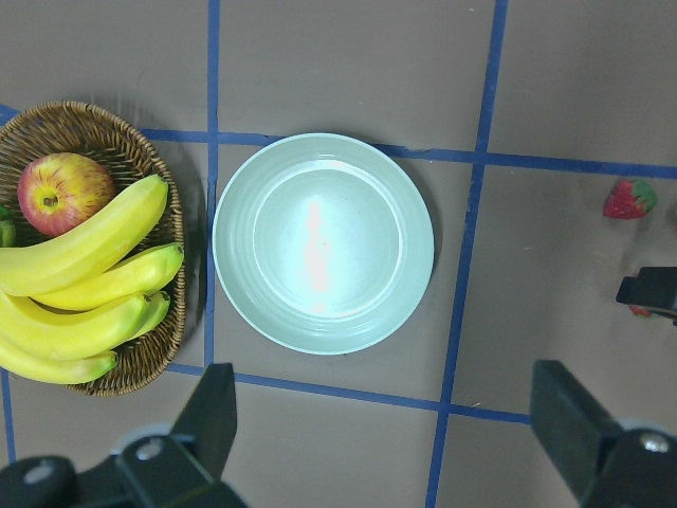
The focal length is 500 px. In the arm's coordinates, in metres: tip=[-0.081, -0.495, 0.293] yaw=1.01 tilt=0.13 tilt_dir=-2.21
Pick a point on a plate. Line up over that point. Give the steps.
Plate: pixel (323, 248)
Going straight down, the gripper lands at: (409, 235)
Offset right in the image ~ -0.079 m
Offset up in the image ~ -0.014 m
Image right, in the arm's axes = (cos(yaw), sin(yaw)) = (cos(1.01), sin(1.01)) = (0.532, 0.847)
Image up, in the arm's axes = (-sin(yaw), cos(yaw)) = (-0.847, 0.532)
Move = offset right * image right + offset up * image up = -0.079 * (0.532, 0.847) + (-0.014) * (-0.847, 0.532) = (-0.030, -0.074) m
Goal = tip + move = (-0.081, -0.495) + (-0.030, -0.074) = (-0.111, -0.569) m
Length of the move = sqrt((-0.030)**2 + (-0.074)**2) = 0.080 m
Lined up before moving (within 0.02 m)? 0.080 >= 0.02, so no
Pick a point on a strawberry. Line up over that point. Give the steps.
Strawberry: pixel (630, 200)
Going straight down, the gripper lands at: (409, 235)
Offset right in the image ~ 0.170 m
Offset up in the image ~ 0.031 m
Image right, in the arm's axes = (cos(yaw), sin(yaw)) = (cos(1.01), sin(1.01)) = (0.532, 0.847)
Image up, in the arm's axes = (-sin(yaw), cos(yaw)) = (-0.847, 0.532)
Move = offset right * image right + offset up * image up = 0.170 * (0.532, 0.847) + 0.031 * (-0.847, 0.532) = (0.064, 0.160) m
Goal = tip + move = (-0.081, -0.495) + (0.064, 0.160) = (-0.017, -0.335) m
Length of the move = sqrt(0.064**2 + 0.160**2) = 0.172 m
Lined up before moving (within 0.02 m)? 0.172 >= 0.02, so no
